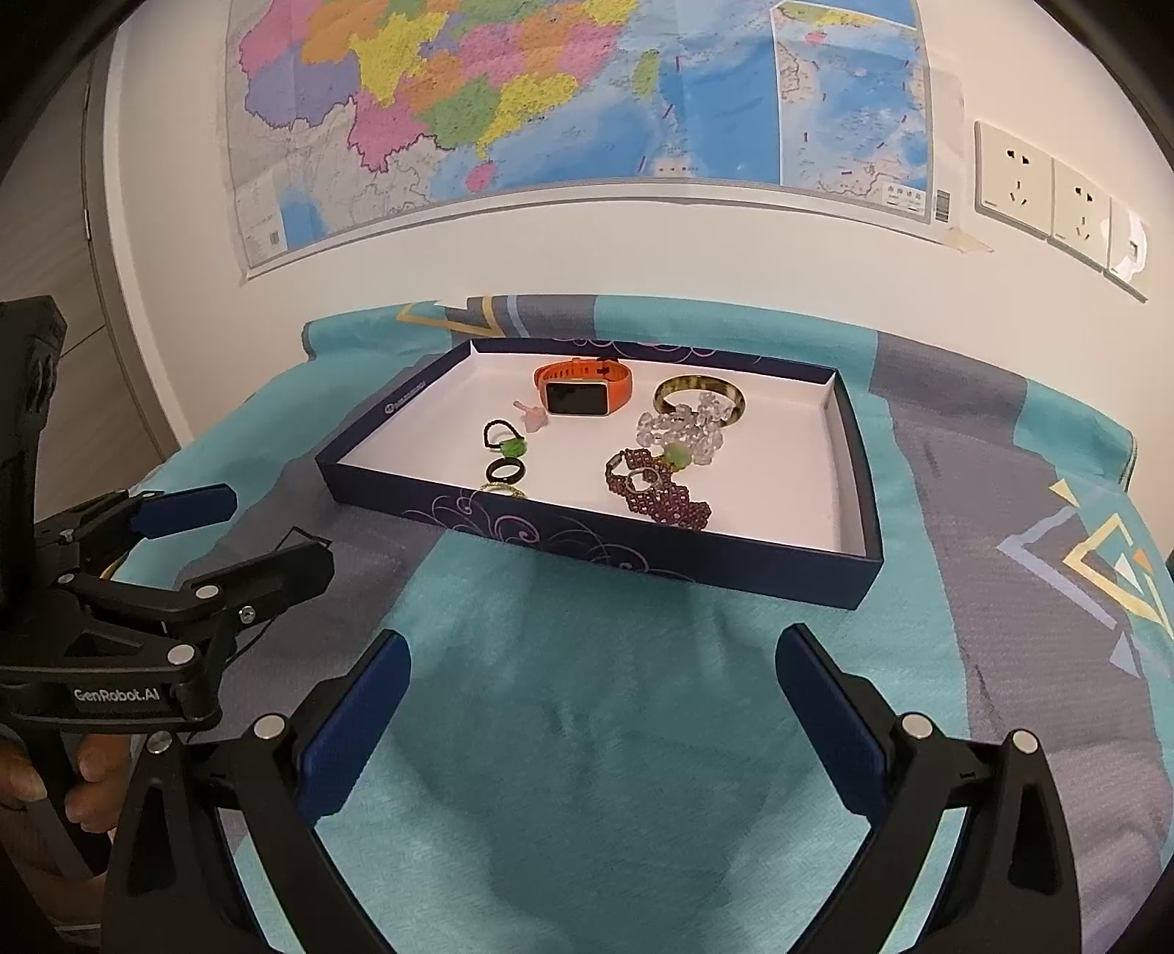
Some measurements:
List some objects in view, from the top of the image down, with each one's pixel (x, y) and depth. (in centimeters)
1. orange smartwatch: [574, 387]; 28.4 cm
2. green brown bangle: [722, 387]; 30.5 cm
3. pink hair clip: [534, 418]; 28.4 cm
4. dark red bead bracelet: [668, 503]; 22.1 cm
5. dark blue box lid: [841, 580]; 15.7 cm

